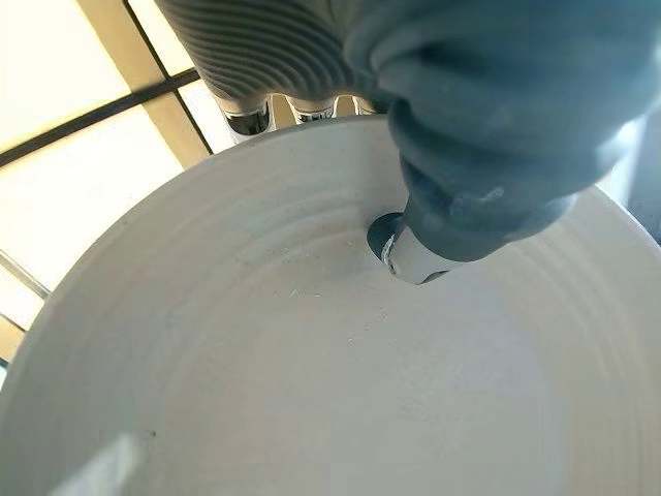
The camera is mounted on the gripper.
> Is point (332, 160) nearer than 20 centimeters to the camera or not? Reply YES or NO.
YES
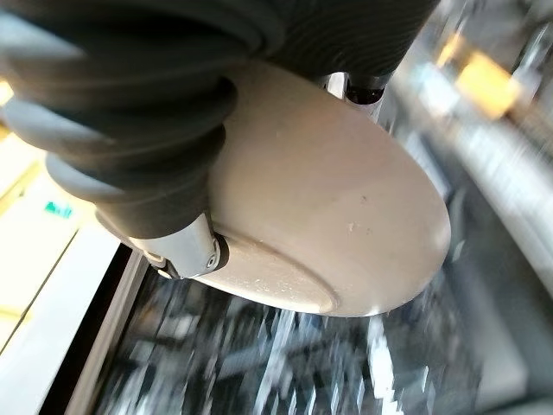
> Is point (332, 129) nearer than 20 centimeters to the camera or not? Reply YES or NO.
YES
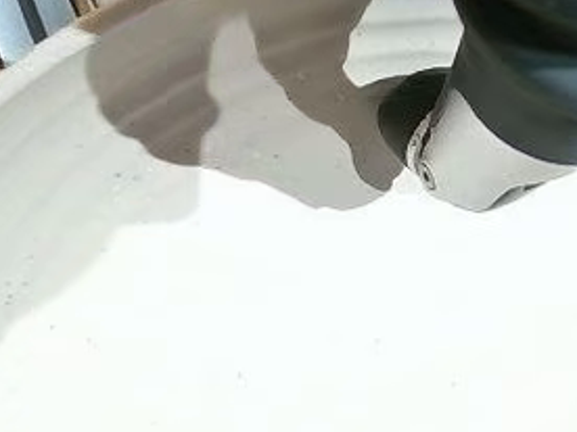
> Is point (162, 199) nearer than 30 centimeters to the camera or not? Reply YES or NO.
YES
